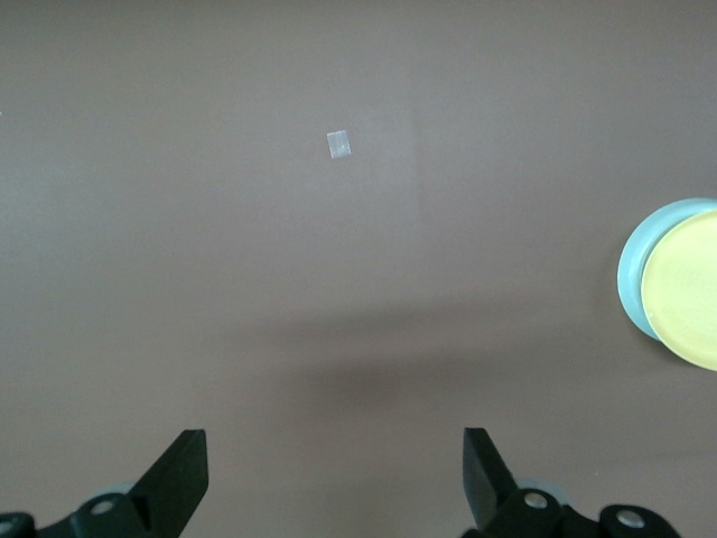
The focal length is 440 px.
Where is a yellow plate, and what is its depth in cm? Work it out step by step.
Location: (680, 268)
Edges: (679, 224), (679, 355)
Apparent size = 355 - 224 = 131 px
True size ≈ 15.1 cm
Depth = focal length × true size / apparent size = 440 × 15.1 / 131 = 50.7 cm
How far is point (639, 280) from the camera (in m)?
0.50
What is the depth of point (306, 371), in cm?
56.1
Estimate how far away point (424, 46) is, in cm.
50.2
